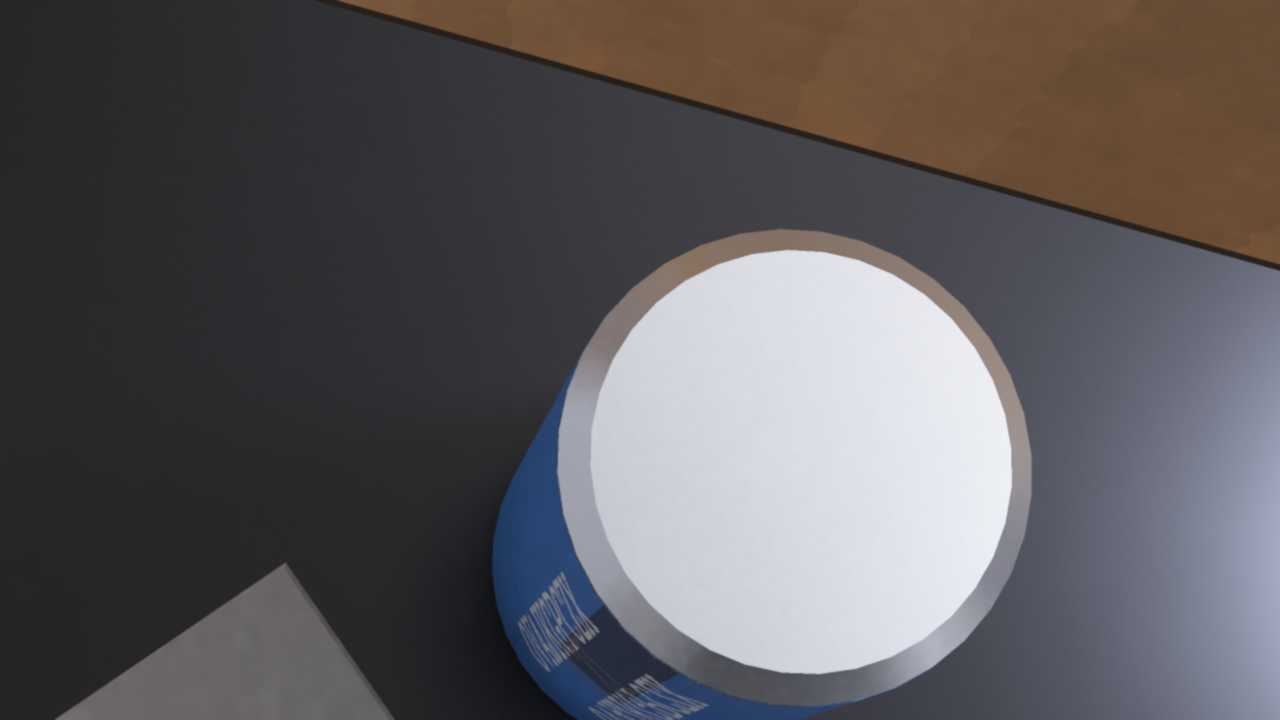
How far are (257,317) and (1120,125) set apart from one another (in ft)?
2.381

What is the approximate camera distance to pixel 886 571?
13.39 inches

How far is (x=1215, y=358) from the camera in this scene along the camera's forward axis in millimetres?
482

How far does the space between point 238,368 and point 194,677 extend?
6.4 cm

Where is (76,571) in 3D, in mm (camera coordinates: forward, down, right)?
(446, 37, -99)

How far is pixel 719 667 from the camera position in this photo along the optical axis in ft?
1.102

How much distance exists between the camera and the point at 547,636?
0.401 m

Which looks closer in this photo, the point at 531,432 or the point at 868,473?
the point at 868,473

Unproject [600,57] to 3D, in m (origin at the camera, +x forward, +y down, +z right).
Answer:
(1.199, -0.143, -0.019)

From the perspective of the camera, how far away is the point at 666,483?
338 mm

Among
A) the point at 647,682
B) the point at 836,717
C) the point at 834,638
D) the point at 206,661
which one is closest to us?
the point at 834,638

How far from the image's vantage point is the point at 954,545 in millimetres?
342

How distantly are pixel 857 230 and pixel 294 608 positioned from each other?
131 millimetres

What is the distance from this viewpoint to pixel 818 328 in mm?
346

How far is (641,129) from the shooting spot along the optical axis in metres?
0.476

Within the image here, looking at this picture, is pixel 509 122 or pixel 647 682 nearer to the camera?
pixel 647 682
